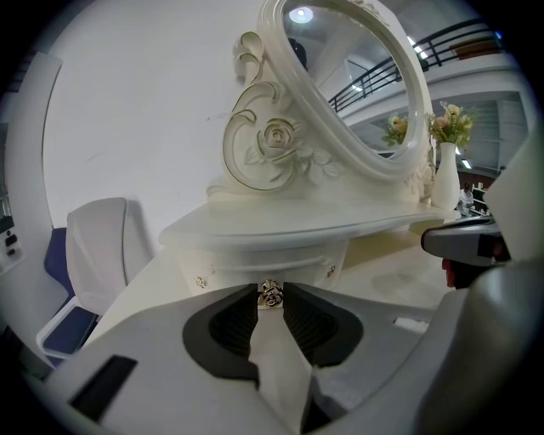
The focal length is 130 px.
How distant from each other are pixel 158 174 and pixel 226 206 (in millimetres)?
186

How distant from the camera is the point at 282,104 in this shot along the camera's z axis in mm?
166

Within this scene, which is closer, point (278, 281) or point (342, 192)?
point (278, 281)

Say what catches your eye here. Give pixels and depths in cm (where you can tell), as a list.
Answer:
- small silvery rose-shaped knob [270, 294]
- cream dressing table drawer [247, 274]: 10.4 cm

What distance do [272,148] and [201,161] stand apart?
14.2 centimetres

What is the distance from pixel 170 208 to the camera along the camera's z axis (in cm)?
23.6

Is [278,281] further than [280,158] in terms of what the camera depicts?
No

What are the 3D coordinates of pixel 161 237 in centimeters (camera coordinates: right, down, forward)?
(-9.3, 1.6, 8.9)

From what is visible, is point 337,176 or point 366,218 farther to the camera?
point 337,176

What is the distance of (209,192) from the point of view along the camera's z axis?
0.20 metres

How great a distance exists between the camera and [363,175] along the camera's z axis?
0.22 m

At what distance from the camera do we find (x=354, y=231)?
0.344ft

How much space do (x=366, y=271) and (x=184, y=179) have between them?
36.8cm

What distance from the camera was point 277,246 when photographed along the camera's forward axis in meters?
0.10

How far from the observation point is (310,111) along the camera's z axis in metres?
0.17

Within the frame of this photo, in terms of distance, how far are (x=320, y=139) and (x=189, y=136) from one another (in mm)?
244

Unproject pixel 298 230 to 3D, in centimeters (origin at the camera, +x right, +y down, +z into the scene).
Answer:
(2.1, 0.9, 9.4)

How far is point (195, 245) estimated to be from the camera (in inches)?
4.05
